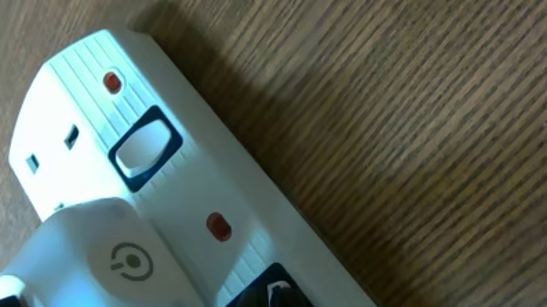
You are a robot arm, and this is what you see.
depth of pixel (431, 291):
102 millimeters
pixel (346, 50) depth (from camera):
109 millimeters
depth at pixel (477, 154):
94 millimeters
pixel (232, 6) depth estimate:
128 millimeters
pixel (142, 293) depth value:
91 millimeters
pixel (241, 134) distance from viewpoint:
130 millimeters
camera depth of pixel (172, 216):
115 millimeters
